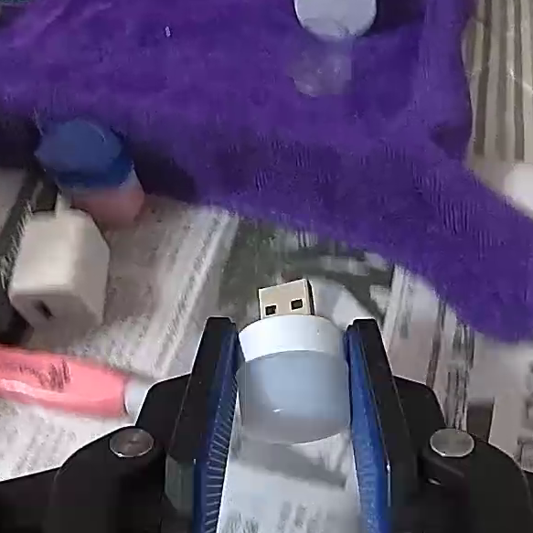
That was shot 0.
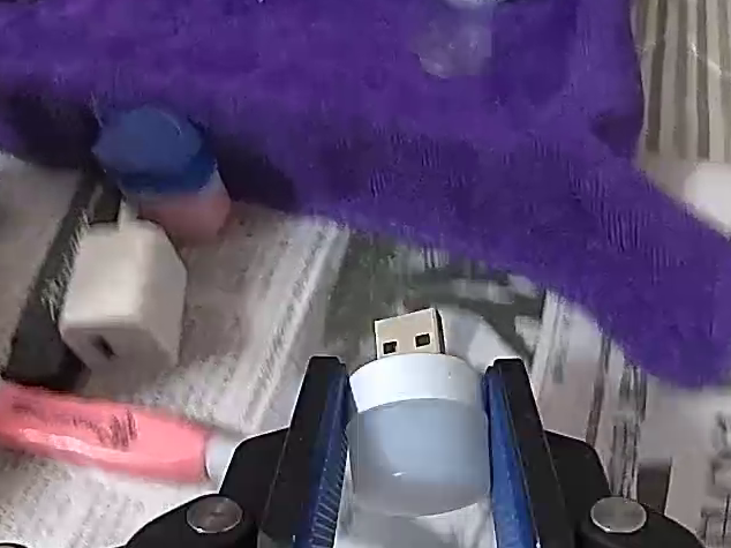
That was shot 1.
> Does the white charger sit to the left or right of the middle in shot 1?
left
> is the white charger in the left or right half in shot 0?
left
